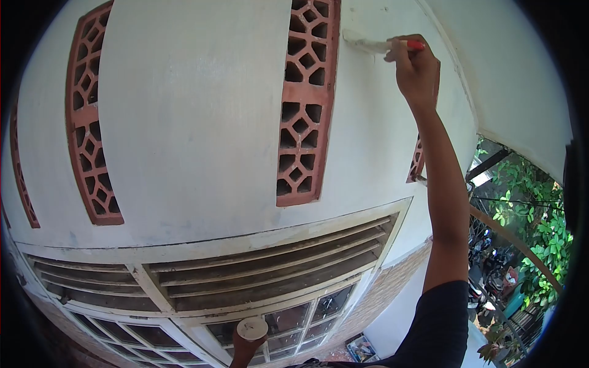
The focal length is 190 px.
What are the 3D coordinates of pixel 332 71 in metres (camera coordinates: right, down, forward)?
(0.084, -0.231, 0.321)

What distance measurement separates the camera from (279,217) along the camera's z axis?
0.413 meters

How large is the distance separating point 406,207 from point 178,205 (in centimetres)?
74.2

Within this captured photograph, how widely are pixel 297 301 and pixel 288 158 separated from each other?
56.2cm

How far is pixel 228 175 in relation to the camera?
1.041 ft

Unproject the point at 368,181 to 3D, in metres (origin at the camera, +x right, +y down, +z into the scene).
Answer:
(0.210, -0.014, 0.474)

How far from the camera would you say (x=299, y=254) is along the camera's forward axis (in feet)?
1.881

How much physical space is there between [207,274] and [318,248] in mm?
370

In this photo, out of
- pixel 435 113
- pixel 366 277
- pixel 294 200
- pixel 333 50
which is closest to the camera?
pixel 435 113

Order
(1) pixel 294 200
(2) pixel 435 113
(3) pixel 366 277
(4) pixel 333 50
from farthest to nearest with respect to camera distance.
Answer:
(3) pixel 366 277
(1) pixel 294 200
(4) pixel 333 50
(2) pixel 435 113

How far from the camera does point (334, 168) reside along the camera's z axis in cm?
41.0

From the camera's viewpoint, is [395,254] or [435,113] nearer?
[435,113]

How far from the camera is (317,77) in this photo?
0.340m

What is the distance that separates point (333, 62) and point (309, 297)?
0.778 m

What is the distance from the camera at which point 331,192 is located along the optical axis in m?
0.438

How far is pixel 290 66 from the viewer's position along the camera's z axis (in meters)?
0.300

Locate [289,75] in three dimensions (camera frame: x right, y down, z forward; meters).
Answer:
(-0.001, -0.208, 0.308)

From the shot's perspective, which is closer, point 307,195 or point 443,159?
point 443,159

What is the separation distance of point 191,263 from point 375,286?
3.132 ft

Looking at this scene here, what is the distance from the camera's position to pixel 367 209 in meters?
0.529

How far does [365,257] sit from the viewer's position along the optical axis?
0.765 meters

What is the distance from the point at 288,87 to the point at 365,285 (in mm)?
969

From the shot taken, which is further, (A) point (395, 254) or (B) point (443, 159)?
(A) point (395, 254)
